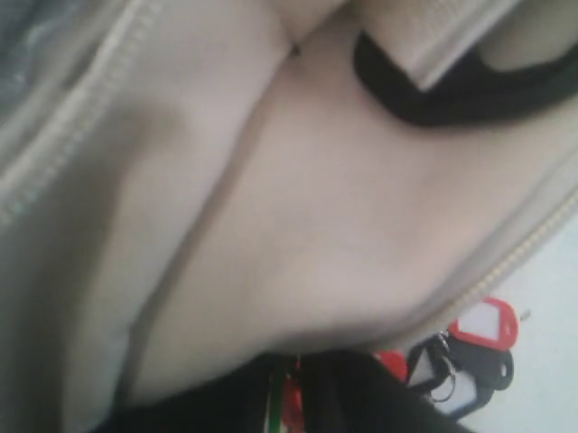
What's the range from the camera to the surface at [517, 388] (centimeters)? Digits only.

20.6

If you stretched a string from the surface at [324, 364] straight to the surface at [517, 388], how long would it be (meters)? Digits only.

0.171

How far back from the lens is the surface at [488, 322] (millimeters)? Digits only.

197

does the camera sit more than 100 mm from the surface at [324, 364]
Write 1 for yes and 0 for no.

0

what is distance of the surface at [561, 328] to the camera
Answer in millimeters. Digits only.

215

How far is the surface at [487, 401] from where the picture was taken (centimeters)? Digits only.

19.9

